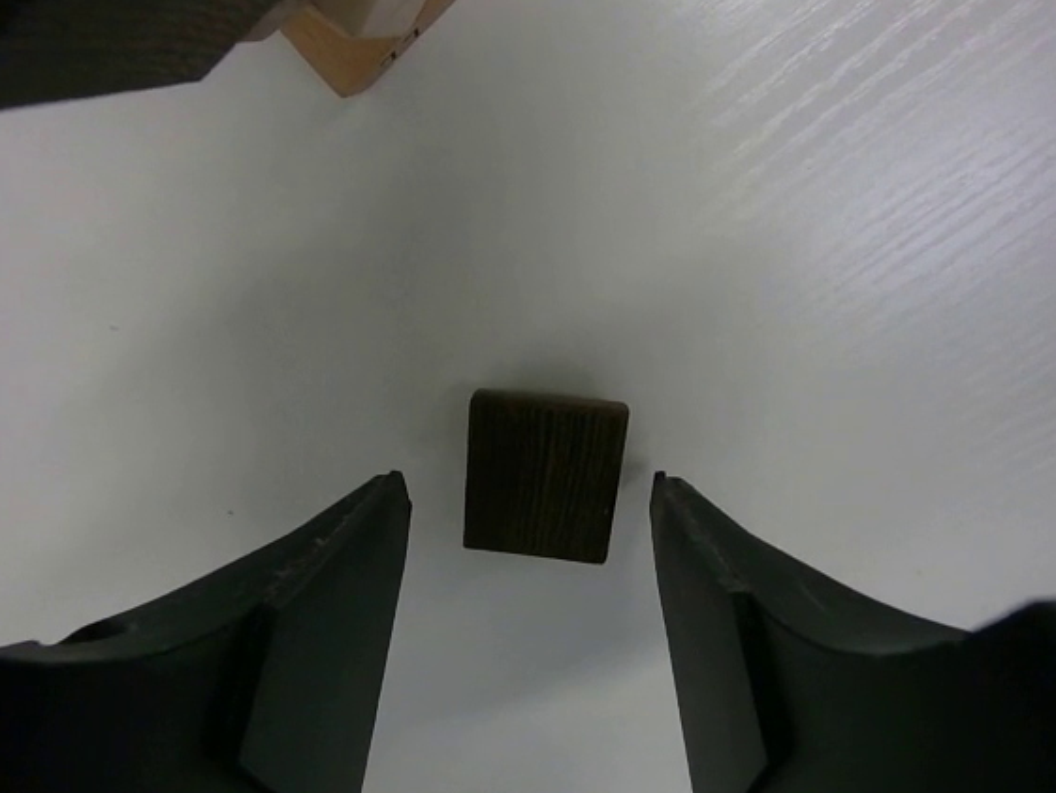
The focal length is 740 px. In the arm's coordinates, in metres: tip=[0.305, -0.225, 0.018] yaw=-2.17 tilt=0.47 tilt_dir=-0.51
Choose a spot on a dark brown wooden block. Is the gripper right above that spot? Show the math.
Dark brown wooden block: pixel (546, 475)
Where the gripper would land: (525, 491)
Gap right in the image ≈ 0.005 m
Gap up in the image ≈ 0.006 m
Image right, in the arm's axes = (cos(yaw), sin(yaw)) = (cos(-2.17), sin(-2.17)) = (-0.564, -0.826)
Image up, in the arm's axes = (-sin(yaw), cos(yaw)) = (0.826, -0.564)
Move = gap right · image right + gap up · image up = 0.005 · (-0.564, -0.826) + 0.006 · (0.826, -0.564) = (0.002, -0.008) m
New position = tip + move = (0.305, -0.225) + (0.002, -0.008) = (0.307, -0.233) m
Length of the move = √(0.002² + (-0.008)²) = 0.008 m
Lined up (within 0.02 m)? 0.008 < 0.02, so yes
